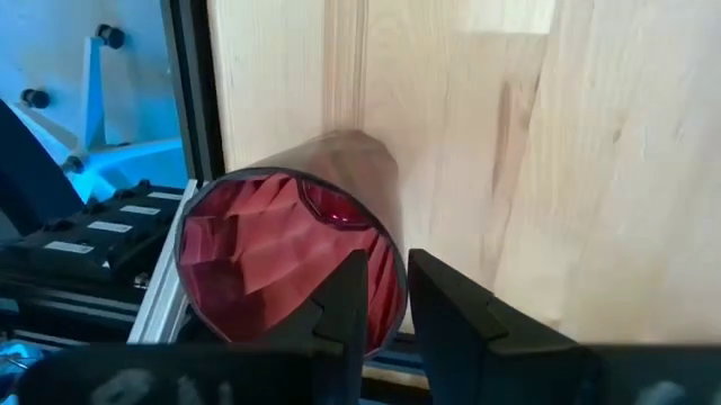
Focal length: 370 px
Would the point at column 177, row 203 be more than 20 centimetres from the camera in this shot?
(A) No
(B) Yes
B
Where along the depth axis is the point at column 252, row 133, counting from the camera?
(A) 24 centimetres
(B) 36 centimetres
A
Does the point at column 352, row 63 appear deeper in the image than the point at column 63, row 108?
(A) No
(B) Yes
A
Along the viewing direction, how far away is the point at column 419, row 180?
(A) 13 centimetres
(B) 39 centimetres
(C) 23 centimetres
C
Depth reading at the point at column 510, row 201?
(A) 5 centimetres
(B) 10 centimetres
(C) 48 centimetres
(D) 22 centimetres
D
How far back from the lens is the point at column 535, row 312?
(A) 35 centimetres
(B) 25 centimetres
B
